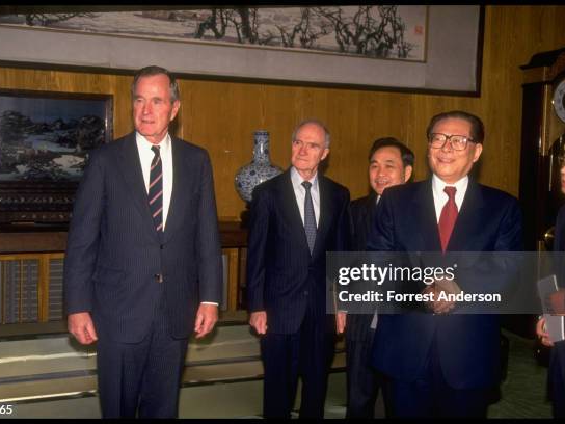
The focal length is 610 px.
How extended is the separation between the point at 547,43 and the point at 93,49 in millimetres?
3765

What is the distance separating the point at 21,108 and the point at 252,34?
168 cm

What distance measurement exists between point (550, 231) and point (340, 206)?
90.4 inches

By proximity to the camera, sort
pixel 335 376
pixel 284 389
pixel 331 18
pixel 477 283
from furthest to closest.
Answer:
1. pixel 331 18
2. pixel 335 376
3. pixel 284 389
4. pixel 477 283

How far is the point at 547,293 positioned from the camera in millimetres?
1793

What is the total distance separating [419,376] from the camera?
6.26ft

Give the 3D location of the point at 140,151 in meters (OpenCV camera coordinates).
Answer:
(-0.50, -0.21, 2.11)

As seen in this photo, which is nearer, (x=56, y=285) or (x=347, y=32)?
(x=56, y=285)

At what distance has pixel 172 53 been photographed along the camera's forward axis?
4210mm

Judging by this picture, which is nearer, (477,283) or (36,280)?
(477,283)

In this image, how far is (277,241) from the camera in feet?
8.12

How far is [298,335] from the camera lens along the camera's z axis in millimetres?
2455

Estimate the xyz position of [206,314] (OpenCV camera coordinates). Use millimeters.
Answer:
(-276, 370, 2184)

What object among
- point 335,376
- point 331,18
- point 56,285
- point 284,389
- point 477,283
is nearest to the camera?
point 477,283

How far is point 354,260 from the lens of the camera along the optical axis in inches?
102

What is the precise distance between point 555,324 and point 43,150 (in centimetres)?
329

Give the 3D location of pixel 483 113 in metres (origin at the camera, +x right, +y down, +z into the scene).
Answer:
(1.69, -0.83, 5.13)

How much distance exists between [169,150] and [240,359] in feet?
4.36

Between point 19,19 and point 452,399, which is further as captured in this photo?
point 19,19

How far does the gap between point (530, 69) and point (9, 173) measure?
393 cm

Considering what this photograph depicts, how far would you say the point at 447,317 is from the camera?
6.30ft

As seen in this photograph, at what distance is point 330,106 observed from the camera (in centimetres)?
469

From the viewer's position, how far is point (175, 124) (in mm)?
4261
